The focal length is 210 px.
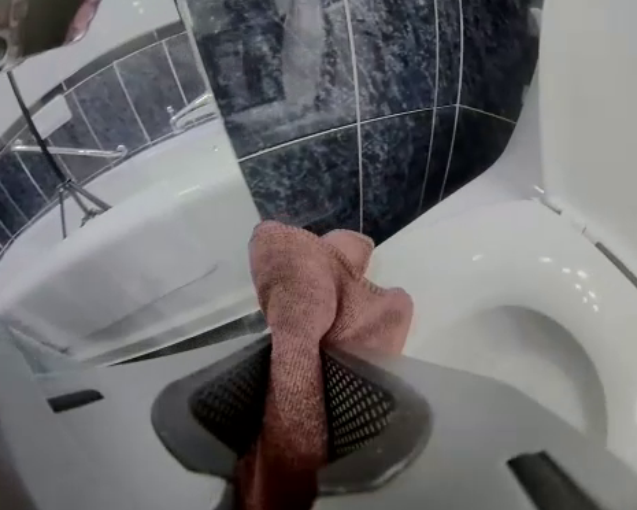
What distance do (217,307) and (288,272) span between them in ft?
1.64

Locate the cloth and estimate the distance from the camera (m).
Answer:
(318, 287), 0.104 m

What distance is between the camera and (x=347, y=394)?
80mm

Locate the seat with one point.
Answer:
(503,276)

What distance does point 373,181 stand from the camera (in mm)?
448

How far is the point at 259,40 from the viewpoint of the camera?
0.18 meters

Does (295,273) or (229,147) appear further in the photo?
(229,147)

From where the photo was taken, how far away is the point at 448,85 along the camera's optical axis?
1.176 ft

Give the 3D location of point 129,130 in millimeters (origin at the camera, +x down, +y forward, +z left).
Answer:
(-525, 590, 821)

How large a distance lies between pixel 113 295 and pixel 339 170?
572mm

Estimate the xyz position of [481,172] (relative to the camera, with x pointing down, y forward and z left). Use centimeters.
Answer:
(-21.2, 46.3, -45.0)

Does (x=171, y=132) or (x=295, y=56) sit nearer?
(x=295, y=56)

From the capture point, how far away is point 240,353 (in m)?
0.08

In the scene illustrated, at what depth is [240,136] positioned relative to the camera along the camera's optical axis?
10.25 inches

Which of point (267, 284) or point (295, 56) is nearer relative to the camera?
point (267, 284)

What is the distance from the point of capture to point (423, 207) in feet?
2.07

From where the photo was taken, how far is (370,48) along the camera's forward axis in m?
0.24

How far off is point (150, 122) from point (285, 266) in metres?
1.04

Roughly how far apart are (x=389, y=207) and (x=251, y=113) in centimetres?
42.0
